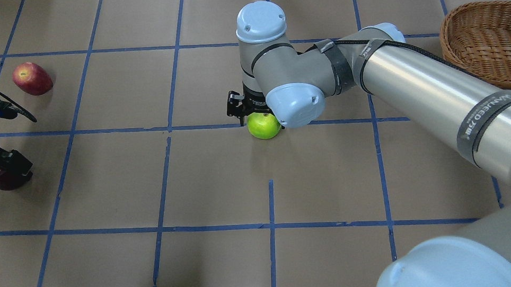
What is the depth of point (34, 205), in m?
0.831
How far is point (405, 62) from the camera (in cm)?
45.1
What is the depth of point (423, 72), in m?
0.422
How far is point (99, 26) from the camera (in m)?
1.039
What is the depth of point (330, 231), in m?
0.774
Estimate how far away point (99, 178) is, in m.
0.854
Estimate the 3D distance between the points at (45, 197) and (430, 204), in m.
0.849
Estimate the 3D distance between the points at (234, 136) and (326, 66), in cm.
39.5
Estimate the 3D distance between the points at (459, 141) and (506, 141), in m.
0.050
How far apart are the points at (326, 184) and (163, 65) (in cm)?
52.3
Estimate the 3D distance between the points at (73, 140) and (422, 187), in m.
0.818
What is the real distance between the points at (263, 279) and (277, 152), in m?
0.275
